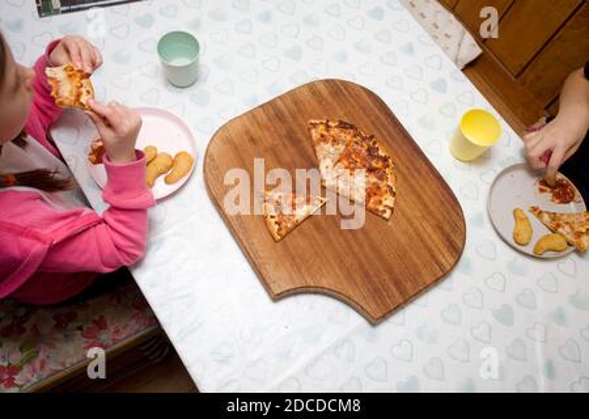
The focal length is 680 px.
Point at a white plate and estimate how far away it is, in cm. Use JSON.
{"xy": [164, 142], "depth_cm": 110.1}
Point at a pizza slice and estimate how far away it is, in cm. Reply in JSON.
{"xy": [355, 165], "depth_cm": 112.0}
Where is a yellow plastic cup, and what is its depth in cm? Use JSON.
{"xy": [475, 135], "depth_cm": 114.0}
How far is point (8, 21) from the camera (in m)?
1.164
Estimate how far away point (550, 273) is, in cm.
110.6
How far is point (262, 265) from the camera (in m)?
1.037
